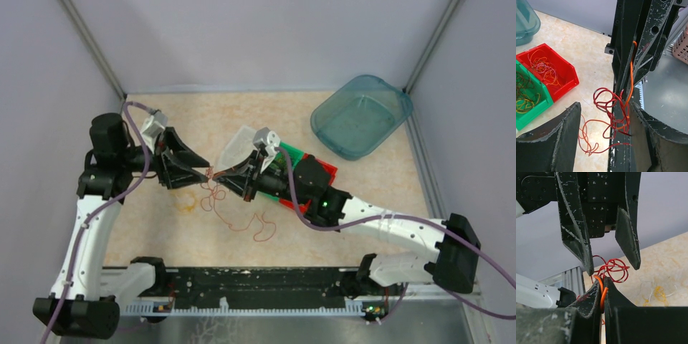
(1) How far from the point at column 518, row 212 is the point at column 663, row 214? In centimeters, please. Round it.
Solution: About 62 centimetres.
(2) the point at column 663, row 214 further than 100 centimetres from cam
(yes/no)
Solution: no
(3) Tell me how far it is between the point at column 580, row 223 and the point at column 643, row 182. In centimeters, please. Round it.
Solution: Just about 55 centimetres.
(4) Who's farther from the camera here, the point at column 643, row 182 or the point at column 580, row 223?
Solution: The point at column 643, row 182 is the farther one.
